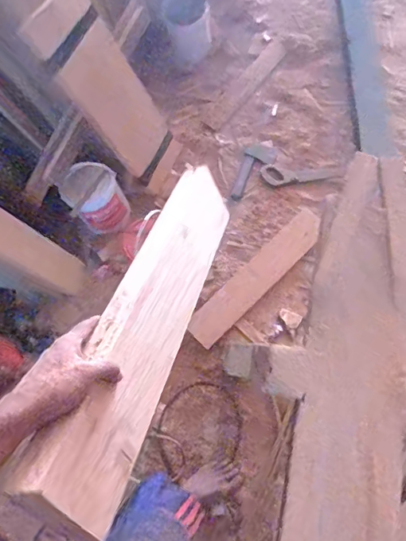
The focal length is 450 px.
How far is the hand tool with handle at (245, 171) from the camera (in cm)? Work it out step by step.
Opposite edges: (275, 148), (229, 198)
True size ≈ 25.8 cm
Apparent size = √((275 - 229)² + (198 - 148)²) = 68 px
Depth = focal length · true size / apparent size = 450 · 25.8 / 68 = 170.7 cm
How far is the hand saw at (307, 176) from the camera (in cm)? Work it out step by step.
Opposite edges: (260, 175), (343, 175)
True size ≈ 30.6 cm
Apparent size = 343 - 260 = 83 px
Depth = focal length · true size / apparent size = 450 · 30.6 / 83 = 165.9 cm
